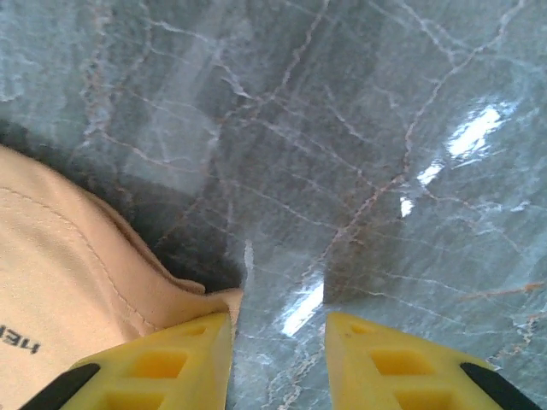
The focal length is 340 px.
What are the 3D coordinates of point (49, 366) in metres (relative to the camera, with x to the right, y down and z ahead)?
(-0.080, 0.058, 0.116)

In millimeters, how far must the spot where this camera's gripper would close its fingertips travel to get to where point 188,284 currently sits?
28

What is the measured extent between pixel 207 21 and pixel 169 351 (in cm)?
7.0

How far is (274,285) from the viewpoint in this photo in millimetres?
97

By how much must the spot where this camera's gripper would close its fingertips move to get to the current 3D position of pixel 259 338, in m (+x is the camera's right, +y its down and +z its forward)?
(-0.006, 0.009, 0.014)

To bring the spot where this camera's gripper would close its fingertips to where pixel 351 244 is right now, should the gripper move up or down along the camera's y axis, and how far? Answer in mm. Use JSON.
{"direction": "up", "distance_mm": 24}

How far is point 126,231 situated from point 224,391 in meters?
0.05

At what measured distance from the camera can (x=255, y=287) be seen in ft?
0.32

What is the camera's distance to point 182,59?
7.3 cm

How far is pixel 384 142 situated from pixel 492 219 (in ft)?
0.11

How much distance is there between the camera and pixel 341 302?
9.8 centimetres

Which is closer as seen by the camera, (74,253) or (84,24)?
(84,24)

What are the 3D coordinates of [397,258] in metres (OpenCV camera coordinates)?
(0.033, 0.015, 0.090)

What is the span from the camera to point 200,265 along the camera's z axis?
0.10m

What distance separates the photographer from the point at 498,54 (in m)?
0.07

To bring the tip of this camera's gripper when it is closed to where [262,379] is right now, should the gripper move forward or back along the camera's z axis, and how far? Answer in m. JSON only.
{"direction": "forward", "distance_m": 0.022}

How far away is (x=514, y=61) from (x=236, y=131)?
0.06 metres

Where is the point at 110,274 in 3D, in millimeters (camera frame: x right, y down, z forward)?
(-45, 20, 91)

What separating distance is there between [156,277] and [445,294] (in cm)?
8.0

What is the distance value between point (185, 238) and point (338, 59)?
2.37 inches

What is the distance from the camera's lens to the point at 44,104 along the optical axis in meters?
0.08

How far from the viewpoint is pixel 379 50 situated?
0.07m

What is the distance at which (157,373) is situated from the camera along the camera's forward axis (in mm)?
72
